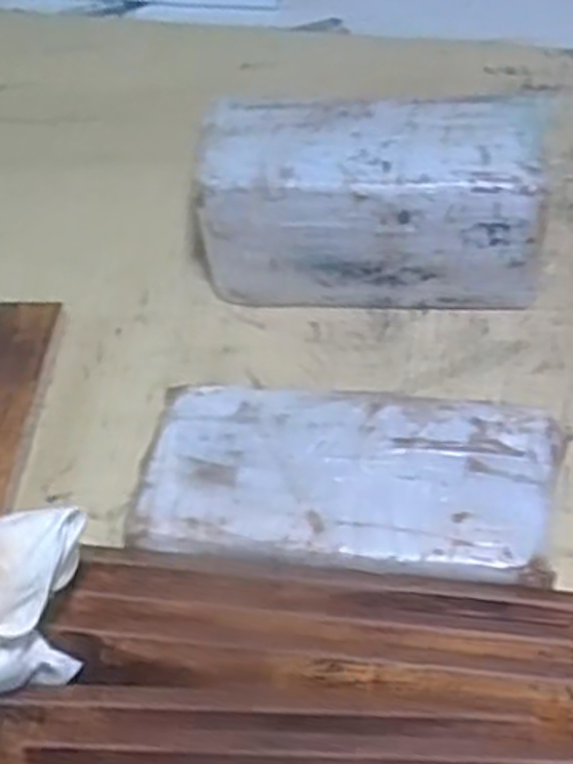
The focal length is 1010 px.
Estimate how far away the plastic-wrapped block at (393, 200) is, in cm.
65.5
